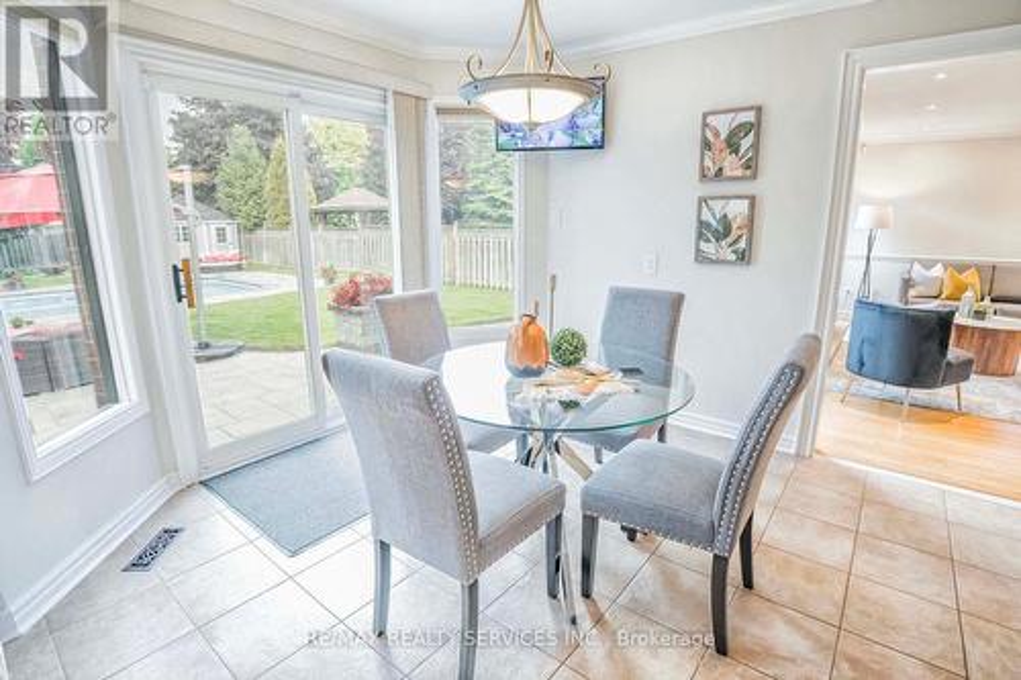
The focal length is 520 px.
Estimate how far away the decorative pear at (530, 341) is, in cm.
218.2
